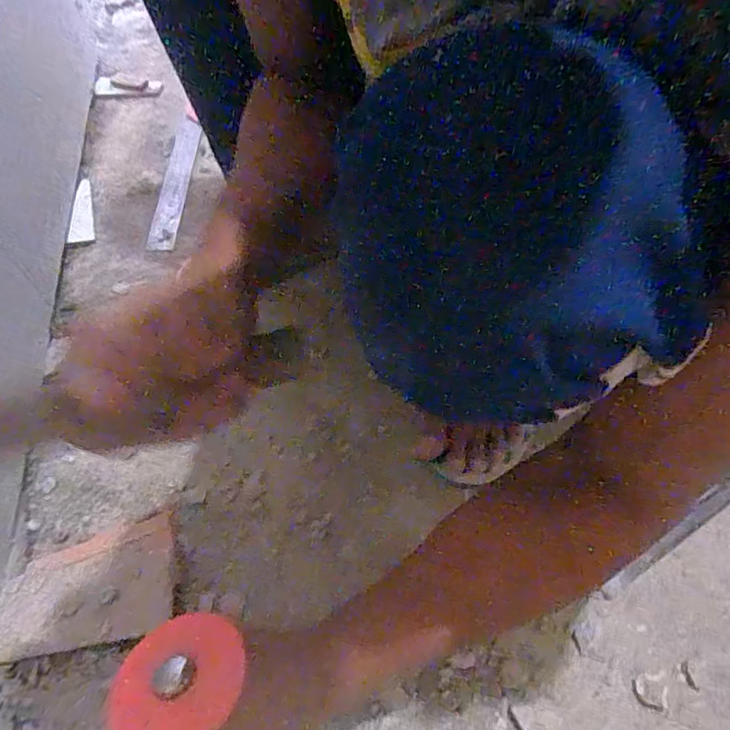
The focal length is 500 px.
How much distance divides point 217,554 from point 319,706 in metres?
0.149

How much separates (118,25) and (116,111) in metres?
0.311

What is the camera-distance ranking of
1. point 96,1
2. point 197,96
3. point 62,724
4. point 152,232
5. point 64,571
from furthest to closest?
point 96,1 > point 152,232 > point 197,96 > point 64,571 > point 62,724

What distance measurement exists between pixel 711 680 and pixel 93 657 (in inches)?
19.58

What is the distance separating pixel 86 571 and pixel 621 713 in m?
0.450

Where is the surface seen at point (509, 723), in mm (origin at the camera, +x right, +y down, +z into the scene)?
(111, 276, 388)

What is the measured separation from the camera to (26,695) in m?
0.389

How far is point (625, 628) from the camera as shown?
427mm

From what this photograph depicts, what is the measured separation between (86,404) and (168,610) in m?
0.232

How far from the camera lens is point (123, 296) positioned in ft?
1.998

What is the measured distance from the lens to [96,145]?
767 millimetres

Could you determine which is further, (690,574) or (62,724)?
(690,574)

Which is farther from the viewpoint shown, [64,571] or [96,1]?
[96,1]

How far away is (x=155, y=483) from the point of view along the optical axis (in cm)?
48.6

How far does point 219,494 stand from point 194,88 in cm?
39.1

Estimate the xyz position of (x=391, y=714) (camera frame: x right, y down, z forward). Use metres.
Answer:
(0.021, 0.271, 0.391)

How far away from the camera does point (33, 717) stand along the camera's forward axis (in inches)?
15.09

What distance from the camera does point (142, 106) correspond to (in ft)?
2.721

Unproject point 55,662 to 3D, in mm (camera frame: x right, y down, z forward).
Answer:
(-244, 235, 399)

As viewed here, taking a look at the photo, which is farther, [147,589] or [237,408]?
[237,408]

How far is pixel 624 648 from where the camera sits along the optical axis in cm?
41.9

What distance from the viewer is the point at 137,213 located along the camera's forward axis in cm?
69.4

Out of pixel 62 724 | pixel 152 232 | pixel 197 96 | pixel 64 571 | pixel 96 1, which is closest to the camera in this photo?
pixel 62 724
